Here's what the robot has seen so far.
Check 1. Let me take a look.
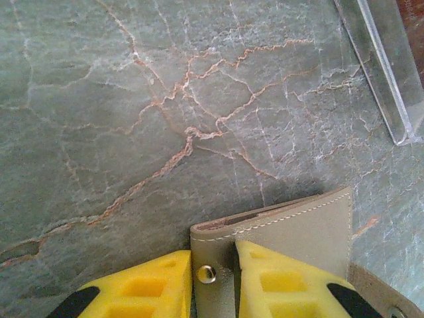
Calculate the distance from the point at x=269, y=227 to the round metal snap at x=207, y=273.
~2.8 centimeters
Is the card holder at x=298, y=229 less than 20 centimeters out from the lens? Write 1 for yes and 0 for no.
1
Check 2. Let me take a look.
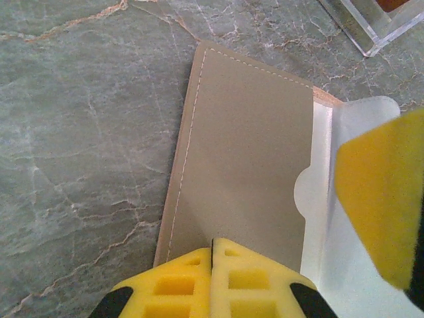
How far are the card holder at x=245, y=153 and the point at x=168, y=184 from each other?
~3.4 centimeters
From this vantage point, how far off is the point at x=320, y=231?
~11.5 centimeters
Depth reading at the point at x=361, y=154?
~5.9 centimeters
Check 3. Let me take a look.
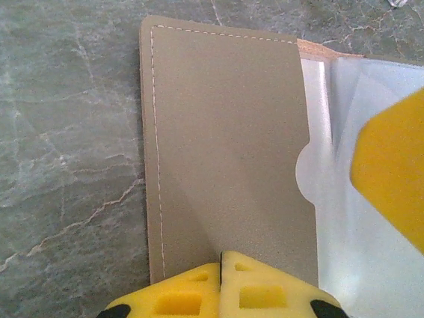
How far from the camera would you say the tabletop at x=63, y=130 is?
~8.7 centimeters
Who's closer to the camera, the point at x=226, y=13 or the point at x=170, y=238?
The point at x=170, y=238
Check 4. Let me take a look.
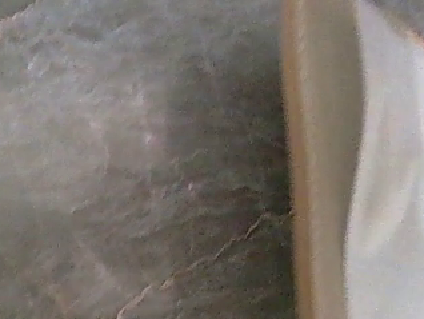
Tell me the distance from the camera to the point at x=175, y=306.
~13.3 centimeters
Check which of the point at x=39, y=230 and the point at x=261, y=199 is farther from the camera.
The point at x=261, y=199
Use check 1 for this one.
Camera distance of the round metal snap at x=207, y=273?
~8.9 centimeters
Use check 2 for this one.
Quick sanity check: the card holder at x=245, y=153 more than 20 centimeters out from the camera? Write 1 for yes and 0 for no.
0
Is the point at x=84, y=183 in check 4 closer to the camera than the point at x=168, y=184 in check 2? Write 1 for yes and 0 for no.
0
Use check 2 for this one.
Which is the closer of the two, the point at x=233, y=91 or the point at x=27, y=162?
The point at x=27, y=162
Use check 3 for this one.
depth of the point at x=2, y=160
~8.0 centimeters
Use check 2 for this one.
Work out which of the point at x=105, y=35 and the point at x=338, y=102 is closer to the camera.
The point at x=105, y=35
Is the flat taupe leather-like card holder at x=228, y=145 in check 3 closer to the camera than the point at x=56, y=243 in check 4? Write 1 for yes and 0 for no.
1
